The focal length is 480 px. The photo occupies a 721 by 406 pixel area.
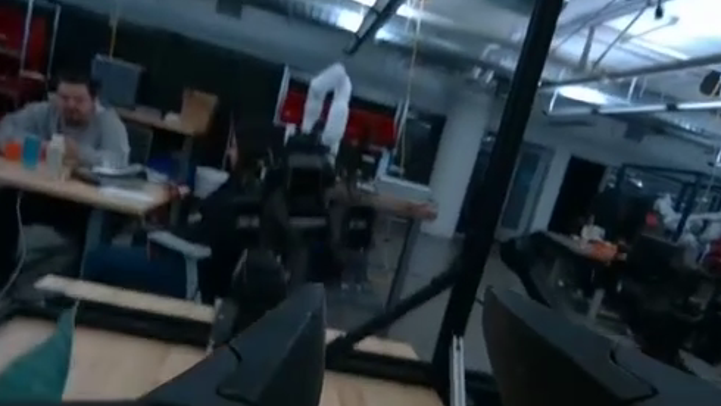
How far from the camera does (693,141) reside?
4.656 meters

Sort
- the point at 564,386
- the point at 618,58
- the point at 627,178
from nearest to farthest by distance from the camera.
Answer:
the point at 564,386, the point at 618,58, the point at 627,178

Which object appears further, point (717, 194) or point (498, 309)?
point (717, 194)

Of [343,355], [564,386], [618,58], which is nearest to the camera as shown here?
[564,386]

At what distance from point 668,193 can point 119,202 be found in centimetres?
478.8

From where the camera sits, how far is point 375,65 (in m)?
4.835

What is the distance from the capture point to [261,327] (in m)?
0.081

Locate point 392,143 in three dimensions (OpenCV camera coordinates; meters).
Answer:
(0.265, -0.495, 4.037)

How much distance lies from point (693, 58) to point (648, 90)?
2.301 ft

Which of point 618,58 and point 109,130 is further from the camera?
point 618,58

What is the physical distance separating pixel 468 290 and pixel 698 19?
391.3 centimetres

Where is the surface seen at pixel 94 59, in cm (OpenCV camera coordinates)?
(-260.6, -140.3, 472.3)

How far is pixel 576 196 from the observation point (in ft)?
15.667

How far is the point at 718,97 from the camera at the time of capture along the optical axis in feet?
14.153

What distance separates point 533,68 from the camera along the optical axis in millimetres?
815

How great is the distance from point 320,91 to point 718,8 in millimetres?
2927

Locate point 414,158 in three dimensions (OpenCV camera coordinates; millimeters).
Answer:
(546, -452, 4892)

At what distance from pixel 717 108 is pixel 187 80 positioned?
5062 millimetres

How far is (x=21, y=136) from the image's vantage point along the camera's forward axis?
8.101 feet

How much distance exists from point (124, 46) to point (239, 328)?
15.909ft

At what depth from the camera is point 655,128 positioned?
15.536 feet

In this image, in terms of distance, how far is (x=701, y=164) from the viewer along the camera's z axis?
462.2cm
